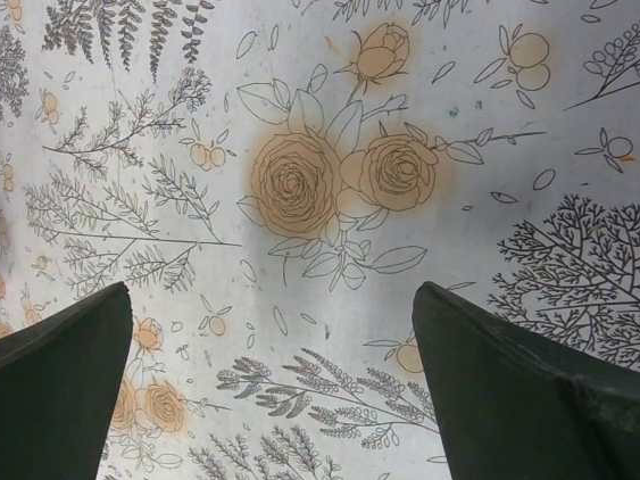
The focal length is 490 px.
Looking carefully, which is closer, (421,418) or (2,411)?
(2,411)

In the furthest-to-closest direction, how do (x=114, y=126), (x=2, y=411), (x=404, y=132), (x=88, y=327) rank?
(x=114, y=126)
(x=404, y=132)
(x=88, y=327)
(x=2, y=411)

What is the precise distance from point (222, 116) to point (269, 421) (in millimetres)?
133

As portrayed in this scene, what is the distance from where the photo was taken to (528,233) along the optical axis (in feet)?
0.510

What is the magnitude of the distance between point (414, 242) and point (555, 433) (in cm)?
9.9

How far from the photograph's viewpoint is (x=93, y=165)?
0.785 feet

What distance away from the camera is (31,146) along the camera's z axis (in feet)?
0.854

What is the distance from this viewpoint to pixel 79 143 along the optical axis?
0.791 ft

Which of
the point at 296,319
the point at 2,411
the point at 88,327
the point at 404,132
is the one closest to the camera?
the point at 2,411

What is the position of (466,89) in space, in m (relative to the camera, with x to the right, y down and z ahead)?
(0.045, -0.047, 0.155)

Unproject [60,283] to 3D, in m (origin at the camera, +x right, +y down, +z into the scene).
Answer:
(-0.150, 0.025, 0.270)

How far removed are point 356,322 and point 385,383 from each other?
0.99 inches

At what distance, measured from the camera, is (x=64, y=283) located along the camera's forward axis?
0.881ft

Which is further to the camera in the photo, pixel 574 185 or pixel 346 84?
pixel 346 84

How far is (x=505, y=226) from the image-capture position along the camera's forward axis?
6.22 inches

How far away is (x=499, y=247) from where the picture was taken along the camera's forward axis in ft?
0.526

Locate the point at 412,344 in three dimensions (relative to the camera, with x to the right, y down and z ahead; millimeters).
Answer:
(32, 37, 180)

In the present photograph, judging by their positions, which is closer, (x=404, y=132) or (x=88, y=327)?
(x=88, y=327)

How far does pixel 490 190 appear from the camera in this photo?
6.22 inches

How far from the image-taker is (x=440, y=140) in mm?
162

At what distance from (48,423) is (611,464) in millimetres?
93

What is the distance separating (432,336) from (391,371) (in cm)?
5.6

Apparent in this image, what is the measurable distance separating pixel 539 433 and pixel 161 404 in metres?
0.210
